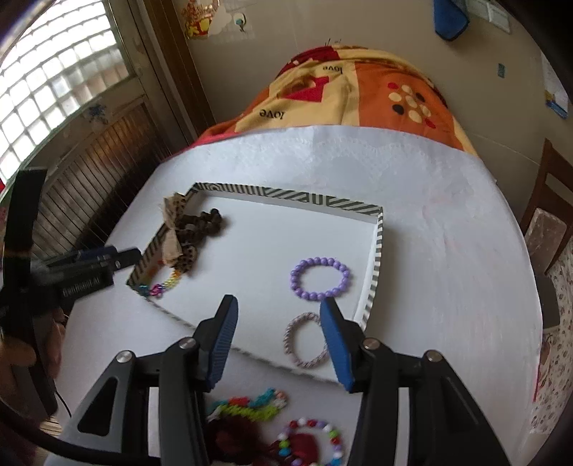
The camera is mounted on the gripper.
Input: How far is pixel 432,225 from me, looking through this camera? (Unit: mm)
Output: 275 mm
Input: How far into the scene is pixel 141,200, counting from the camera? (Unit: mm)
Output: 458 mm
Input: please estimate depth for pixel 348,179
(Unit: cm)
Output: 32.7 cm
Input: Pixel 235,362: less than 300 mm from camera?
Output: yes
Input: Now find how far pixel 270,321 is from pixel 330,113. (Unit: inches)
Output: 14.9 in
